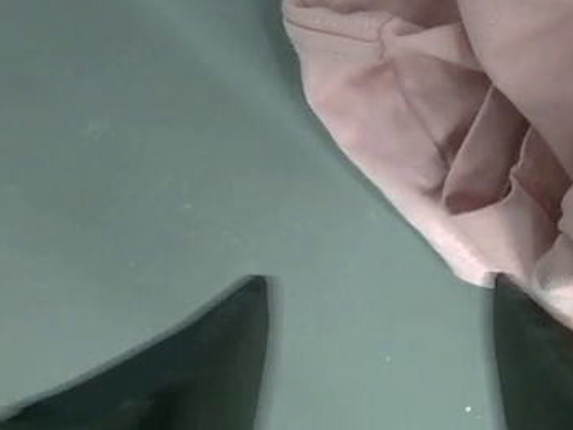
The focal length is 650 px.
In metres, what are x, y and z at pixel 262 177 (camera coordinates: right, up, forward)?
(-0.007, 0.012, 0.206)

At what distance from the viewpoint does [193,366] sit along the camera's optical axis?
0.094 metres

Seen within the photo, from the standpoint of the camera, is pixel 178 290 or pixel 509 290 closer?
pixel 509 290

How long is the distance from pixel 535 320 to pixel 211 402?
5.6 centimetres

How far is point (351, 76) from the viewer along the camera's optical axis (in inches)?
6.78

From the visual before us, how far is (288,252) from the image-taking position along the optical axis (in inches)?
8.63

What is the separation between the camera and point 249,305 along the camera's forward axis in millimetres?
126

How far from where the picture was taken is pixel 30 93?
0.193m

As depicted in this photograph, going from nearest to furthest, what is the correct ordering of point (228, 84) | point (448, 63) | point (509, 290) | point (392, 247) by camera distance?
point (509, 290)
point (448, 63)
point (228, 84)
point (392, 247)

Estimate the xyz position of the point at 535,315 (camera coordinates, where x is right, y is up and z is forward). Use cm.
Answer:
(4.4, -1.8, 10.9)

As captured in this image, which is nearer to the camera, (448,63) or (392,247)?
(448,63)

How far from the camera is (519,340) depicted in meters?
0.110

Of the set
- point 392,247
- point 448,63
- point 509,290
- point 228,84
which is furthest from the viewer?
point 392,247

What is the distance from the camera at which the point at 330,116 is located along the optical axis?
180mm

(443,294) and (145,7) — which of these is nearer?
(145,7)

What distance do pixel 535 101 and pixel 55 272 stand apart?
160mm

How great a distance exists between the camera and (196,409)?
9.4cm

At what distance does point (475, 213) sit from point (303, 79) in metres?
0.058

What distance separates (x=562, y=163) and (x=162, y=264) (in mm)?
131

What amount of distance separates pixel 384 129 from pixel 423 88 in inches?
0.61

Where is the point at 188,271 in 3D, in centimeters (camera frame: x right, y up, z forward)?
(-3.2, -1.9, 22.2)

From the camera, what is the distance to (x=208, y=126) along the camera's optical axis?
0.648ft

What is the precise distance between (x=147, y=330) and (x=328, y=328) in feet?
0.209
